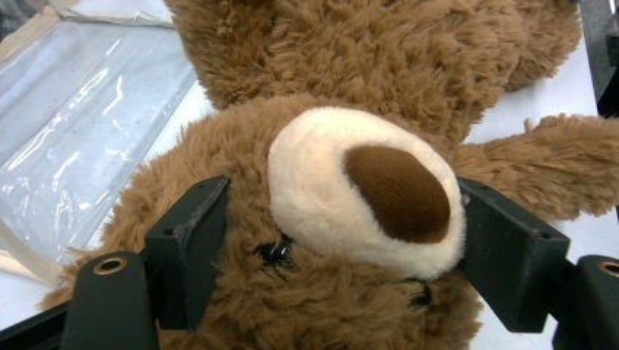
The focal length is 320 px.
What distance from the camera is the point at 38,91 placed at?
28.1 cm

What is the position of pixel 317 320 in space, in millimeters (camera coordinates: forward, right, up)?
(79, 2, -36)

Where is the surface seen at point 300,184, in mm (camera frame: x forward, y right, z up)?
(80, -2, -2)

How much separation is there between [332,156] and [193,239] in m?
0.04

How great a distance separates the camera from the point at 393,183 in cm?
7.9

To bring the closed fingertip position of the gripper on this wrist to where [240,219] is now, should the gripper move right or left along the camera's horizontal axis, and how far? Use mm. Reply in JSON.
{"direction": "left", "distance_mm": 29}

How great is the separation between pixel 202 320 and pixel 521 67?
0.23 metres

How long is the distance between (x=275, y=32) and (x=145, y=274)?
0.12 m

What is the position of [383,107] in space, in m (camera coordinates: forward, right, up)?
(0.141, 0.033, 0.030)

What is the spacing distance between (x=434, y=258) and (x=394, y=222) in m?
0.02

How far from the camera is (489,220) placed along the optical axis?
0.257ft

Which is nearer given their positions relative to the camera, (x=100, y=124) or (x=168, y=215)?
(x=168, y=215)

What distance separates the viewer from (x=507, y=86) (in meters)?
0.22

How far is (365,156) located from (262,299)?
0.05 m

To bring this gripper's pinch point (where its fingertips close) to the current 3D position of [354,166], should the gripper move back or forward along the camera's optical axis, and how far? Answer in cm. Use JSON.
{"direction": "back", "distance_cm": 3.1}

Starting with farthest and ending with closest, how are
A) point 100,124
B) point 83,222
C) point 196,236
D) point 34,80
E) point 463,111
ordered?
1. point 34,80
2. point 100,124
3. point 83,222
4. point 463,111
5. point 196,236

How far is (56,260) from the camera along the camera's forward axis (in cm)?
19.5

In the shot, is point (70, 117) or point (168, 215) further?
point (70, 117)

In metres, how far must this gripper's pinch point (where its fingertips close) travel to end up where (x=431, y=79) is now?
0.07

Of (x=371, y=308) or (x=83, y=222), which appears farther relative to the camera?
(x=83, y=222)

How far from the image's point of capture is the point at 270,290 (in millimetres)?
81

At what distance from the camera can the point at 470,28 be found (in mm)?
142

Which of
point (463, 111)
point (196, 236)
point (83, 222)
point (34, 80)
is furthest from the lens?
point (34, 80)

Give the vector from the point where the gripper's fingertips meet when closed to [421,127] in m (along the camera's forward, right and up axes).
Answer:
(0.032, 0.042, 0.029)

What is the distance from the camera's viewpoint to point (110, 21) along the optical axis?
0.33 m

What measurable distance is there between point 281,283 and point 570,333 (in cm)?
6.0

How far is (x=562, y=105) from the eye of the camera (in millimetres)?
220
